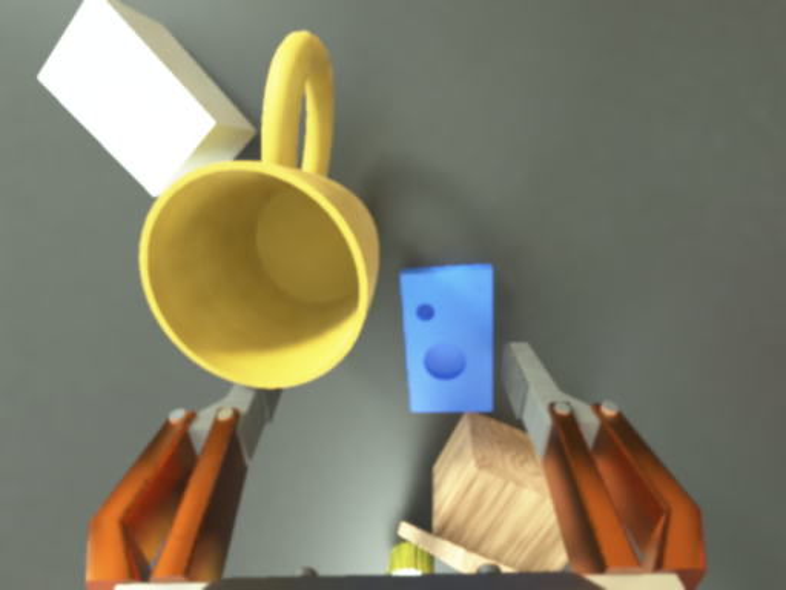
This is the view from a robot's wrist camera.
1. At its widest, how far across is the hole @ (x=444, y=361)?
around 2.0 cm
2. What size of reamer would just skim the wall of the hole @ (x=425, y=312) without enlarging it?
around 0.9 cm
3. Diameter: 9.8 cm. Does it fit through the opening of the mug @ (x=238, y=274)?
no
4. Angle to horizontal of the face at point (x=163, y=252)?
around 89°
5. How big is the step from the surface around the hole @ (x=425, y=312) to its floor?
around 0.6 cm
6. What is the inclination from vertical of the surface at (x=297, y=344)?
around 4°
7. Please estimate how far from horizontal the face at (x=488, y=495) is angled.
around 0°
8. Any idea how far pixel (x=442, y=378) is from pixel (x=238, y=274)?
around 10.7 cm
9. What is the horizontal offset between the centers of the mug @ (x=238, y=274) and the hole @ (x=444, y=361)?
around 8.2 cm
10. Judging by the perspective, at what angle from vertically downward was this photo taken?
around 20°
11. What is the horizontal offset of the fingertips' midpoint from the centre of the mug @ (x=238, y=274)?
around 5.9 cm
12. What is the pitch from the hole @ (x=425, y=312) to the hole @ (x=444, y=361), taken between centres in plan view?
around 2.7 cm
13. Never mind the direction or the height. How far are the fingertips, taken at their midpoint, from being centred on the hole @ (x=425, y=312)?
around 1.9 cm
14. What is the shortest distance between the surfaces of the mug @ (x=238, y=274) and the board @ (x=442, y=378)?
around 1.1 cm
